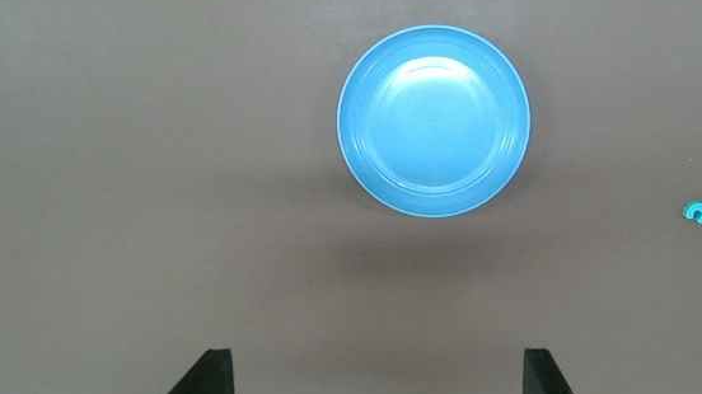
Which side of the fingers is the blue plate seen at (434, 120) on, and how far over, in cm? Answer: That's 3.4 cm to the right.
The blue plate — how far ahead of the fingertips along the approach axis, in cm? Answer: I'd say 37.0 cm.
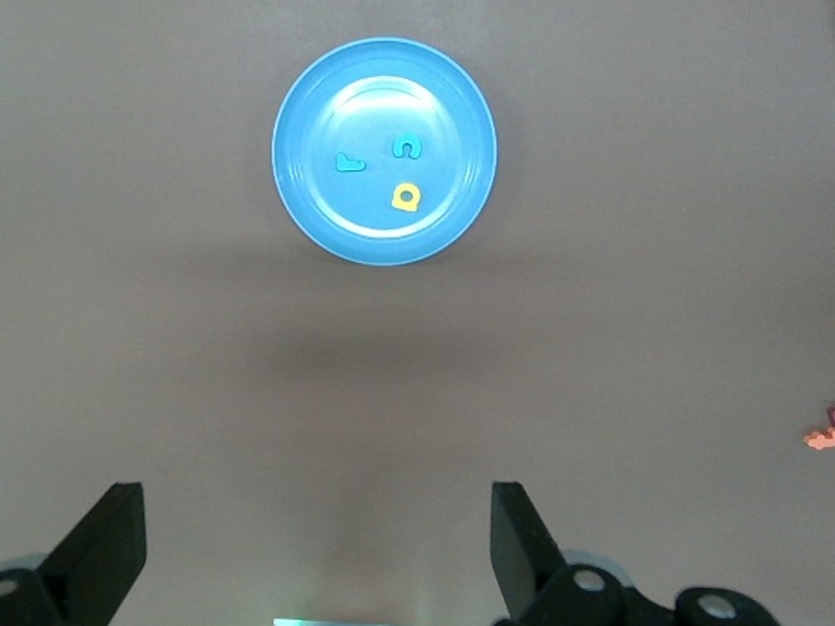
Which side of the fingers is the blue plate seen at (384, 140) on, and how far over, in cm? Answer: That's 3.5 cm to the right.
The blue plate — how far ahead of the fingertips along the approach axis, in cm? Answer: I'd say 38.4 cm.
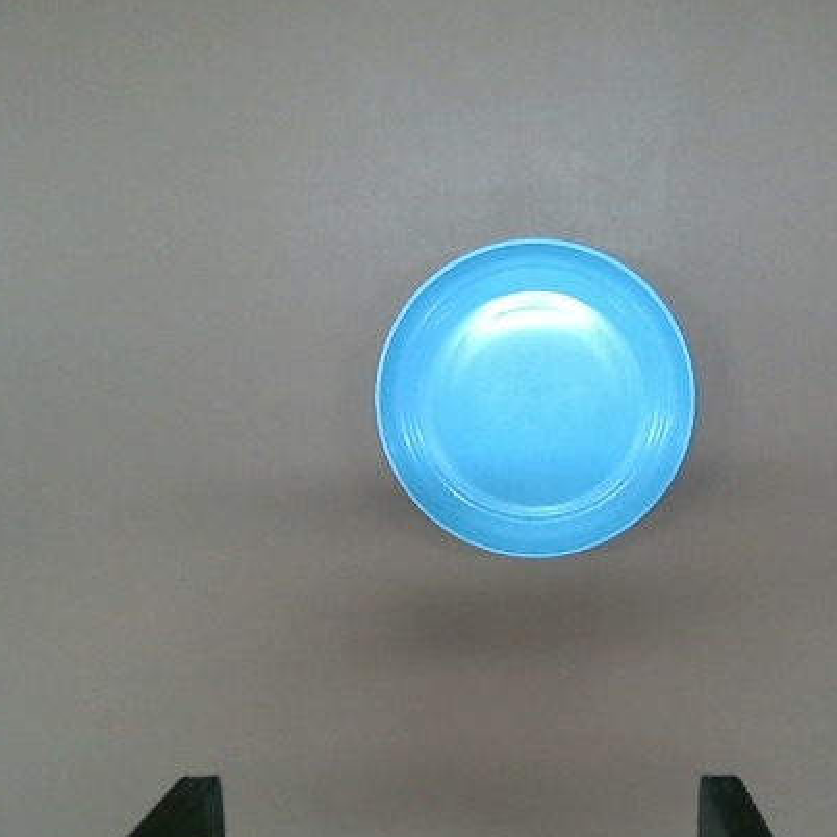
Which side of the fingers is the blue plate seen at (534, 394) on, and how far over, in cm? Answer: That's 2.2 cm to the right.
The blue plate — how far ahead of the fingertips along the approach axis, in cm? Answer: I'd say 36.4 cm.
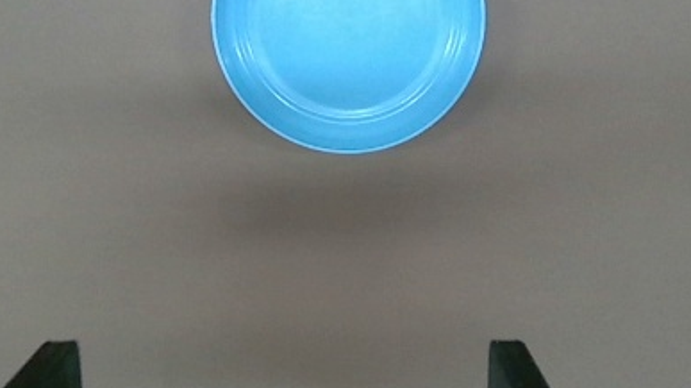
Which side of the fingers is the blue plate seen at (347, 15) on, and how far over, in cm? Answer: That's 2.2 cm to the right.
The blue plate — how far ahead of the fingertips along the approach axis, in cm? Answer: I'd say 36.4 cm.
